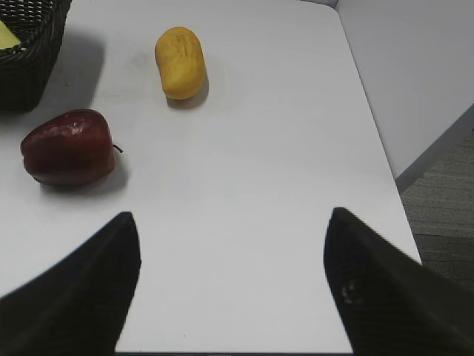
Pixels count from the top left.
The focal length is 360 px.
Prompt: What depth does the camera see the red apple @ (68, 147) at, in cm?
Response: It's 34.8 cm away.

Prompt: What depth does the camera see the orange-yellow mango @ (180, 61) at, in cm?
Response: It's 47.5 cm away.

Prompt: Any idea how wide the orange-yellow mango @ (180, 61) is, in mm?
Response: Around 64 mm across.

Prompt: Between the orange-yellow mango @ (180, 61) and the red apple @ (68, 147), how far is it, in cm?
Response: About 19.3 cm apart.

